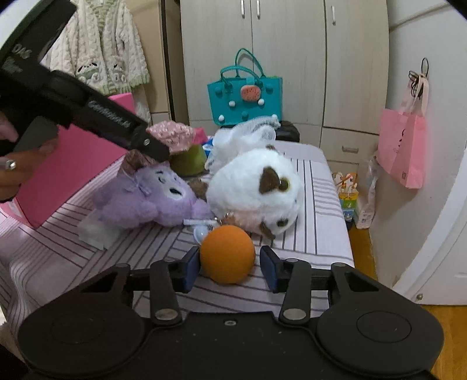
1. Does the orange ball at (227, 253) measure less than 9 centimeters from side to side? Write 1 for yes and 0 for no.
1
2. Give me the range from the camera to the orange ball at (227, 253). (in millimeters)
140 millimeters
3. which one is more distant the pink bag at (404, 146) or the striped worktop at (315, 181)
the pink bag
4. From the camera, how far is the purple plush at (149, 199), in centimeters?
18.3 centimeters
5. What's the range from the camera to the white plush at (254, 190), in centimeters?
15.5 centimeters
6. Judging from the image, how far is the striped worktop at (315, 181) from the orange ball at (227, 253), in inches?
7.4 inches
